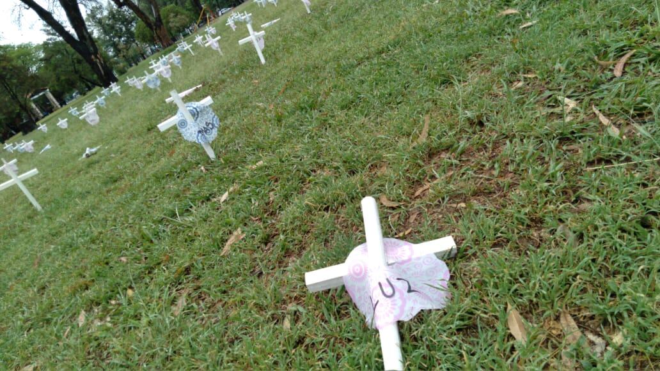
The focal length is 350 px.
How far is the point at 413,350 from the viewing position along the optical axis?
1.38 m

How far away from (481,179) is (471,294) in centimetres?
74

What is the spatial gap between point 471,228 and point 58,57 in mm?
45424

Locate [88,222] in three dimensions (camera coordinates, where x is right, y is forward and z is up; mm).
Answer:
(-2436, 3572, -374)

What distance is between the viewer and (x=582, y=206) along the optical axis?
1.57m

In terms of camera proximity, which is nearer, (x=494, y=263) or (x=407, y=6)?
(x=494, y=263)

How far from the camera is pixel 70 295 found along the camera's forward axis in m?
2.51

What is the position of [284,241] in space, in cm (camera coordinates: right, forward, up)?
(-27, 213, -34)

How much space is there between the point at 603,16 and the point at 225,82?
541 centimetres

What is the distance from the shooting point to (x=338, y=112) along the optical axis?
3.16 meters

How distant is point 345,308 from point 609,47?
2.24 metres

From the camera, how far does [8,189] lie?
783 centimetres

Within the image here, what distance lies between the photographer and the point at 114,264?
8.71 feet

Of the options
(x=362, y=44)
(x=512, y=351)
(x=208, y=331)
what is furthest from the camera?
(x=362, y=44)

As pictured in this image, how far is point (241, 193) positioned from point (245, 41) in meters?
3.78

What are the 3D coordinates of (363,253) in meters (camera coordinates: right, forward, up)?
(0.15, 1.57, -0.30)

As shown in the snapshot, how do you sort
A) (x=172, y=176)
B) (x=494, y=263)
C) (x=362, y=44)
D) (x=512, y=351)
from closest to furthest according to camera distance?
(x=512, y=351)
(x=494, y=263)
(x=172, y=176)
(x=362, y=44)

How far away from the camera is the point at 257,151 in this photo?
321 cm

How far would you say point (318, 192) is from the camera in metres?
2.32

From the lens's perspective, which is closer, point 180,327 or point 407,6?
point 180,327

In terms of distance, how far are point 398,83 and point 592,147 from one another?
1.71 m

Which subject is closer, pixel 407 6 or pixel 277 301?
pixel 277 301

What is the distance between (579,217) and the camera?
4.96 feet
